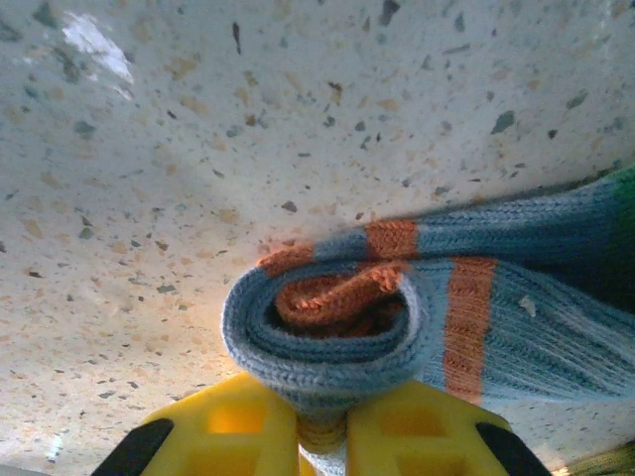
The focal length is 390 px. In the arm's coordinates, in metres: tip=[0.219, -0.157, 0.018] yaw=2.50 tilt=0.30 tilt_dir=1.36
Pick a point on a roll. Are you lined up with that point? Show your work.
Roll: at (327, 327)
Going straight down, the gripper lands at: (322, 379)
Gap right in the picture ≈ 0.001 m
Gap up in the picture ≈ 0.022 m
Picture right, in the arm's axes = (cos(yaw), sin(yaw)) = (cos(2.50), sin(2.50)) = (-0.801, 0.598)
Picture up, in the arm's axes = (-sin(yaw), cos(yaw)) = (-0.598, -0.801)
Move = gap right * picture right + gap up * picture up = 0.001 * (-0.801, 0.598) + 0.022 * (-0.598, -0.801) = (-0.014, -0.017) m
New position = tip + move = (0.219, -0.157) + (-0.014, -0.017) = (0.205, -0.174) m
Distance to move = sqrt((-0.014)^2 + (-0.017)^2) = 0.022 m
Lined up (within 0.02 m)? 0.022 >= 0.02, so no
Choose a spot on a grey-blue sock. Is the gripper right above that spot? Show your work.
Grey-blue sock: at (516, 297)
Going straight down, the gripper lands at: (322, 379)
Gap right in the picture ≈ 0.041 m
Gap up in the picture ≈ 0.023 m
Picture right, in the arm's axes = (cos(yaw), sin(yaw)) = (cos(2.50), sin(2.50)) = (-0.801, 0.598)
Picture up, in the arm's axes = (-sin(yaw), cos(yaw)) = (-0.598, -0.801)
Move = gap right * picture right + gap up * picture up = 0.041 * (-0.801, 0.598) + 0.023 * (-0.598, -0.801) = (-0.047, 0.006) m
New position = tip + move = (0.219, -0.157) + (-0.047, 0.006) = (0.172, -0.151) m
Distance to move = sqrt((-0.047)^2 + 0.006^2) = 0.047 m
Lined up (within 0.02 m)? 0.047 >= 0.02, so no
